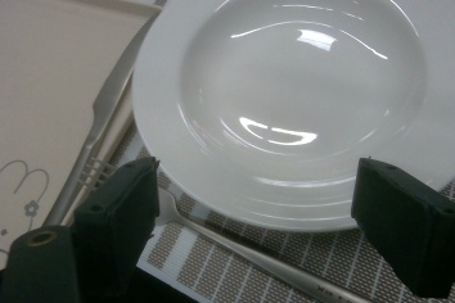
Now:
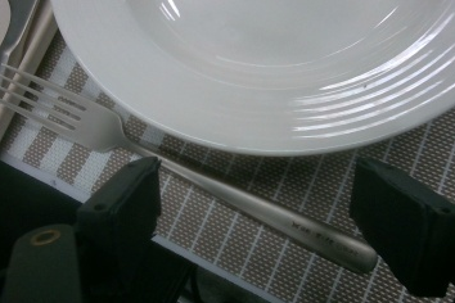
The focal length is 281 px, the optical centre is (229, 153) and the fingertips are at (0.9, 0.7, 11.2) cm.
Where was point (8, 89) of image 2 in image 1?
[90, 174]
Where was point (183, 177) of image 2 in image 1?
[225, 247]
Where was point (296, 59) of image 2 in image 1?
[310, 152]
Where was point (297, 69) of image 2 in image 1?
[312, 161]
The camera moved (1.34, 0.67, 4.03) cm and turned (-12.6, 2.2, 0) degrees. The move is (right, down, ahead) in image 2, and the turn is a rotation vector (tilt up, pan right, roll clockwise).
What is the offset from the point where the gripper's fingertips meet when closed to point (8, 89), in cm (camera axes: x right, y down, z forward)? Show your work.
In image 1: (90, 174)
Lens distortion: small
Without the rotation = (90, 174) rotated by (12.6, -2.2, 0) degrees = (75, 112)
Disparity in x = 75 - 8 = 67 px
Pixels from centre = 75 - 229 = -154 px
Depth = (focal length * move right - pixels from centre * move ahead) / disparity = (281 * 1.34 - (-154) * 4.03) / 67 = (376.54 - (-620.62)) / 67 = 997.16 / 67 = 14.9 cm
Right of the camera ≈ -11.9 cm
Down from the camera ≈ -3.5 cm
Offset = (right, down, depth) - fingertips = (-11.9, -3.5, 14.9) - (0.9, 0.7, 11.2) = (-12.8, -4.2, 3.7) cm
If I closed now, would that point be between the fingertips? no
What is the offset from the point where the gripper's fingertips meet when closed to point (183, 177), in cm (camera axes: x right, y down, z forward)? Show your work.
In image 1: (225, 247)
Lens distortion: small
Without the rotation = (225, 247) rotated by (12.6, -2.2, 0) degrees = (215, 182)
Disparity in x = 215 - 183 = 32 px
Pixels from centre = 215 - 229 = -14 px
Depth = (focal length * move right - pixels from centre * move ahead) / disparity = (281 * 1.34 - (-14) * 4.03) / 32 = (376.54 - (-56.42)) / 32 = 432.96 / 32 = 13.5 cm
Right of the camera = (x - centre x) * depth / focal length = (183 - 229) * 13.5 / 281 = -2.2 cm
Down from the camera = (y - centre y) * depth / focal length = (177 - 153) * 13.5 / 281 = 1.2 cm
Offset = (right, down, depth) - fingertips = (-2.2, 1.2, 13.5) - (0.9, 0.7, 11.2) = (-3.1, 0.5, 2.3) cm
If I closed now, would that point be between the fingertips? no
